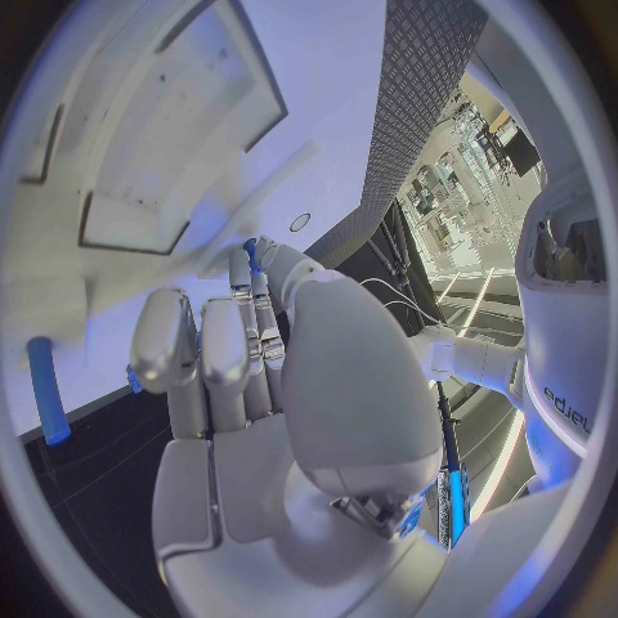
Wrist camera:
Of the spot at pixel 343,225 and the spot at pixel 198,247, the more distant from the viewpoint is the spot at pixel 343,225.
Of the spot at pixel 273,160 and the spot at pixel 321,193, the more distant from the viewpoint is the spot at pixel 321,193.
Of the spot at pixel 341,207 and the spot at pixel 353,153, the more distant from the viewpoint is the spot at pixel 341,207.
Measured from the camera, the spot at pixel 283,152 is 7.9 cm away.
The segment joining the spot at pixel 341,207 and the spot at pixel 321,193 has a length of 7.1 cm.
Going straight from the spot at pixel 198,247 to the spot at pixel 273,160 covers 6.2 cm.
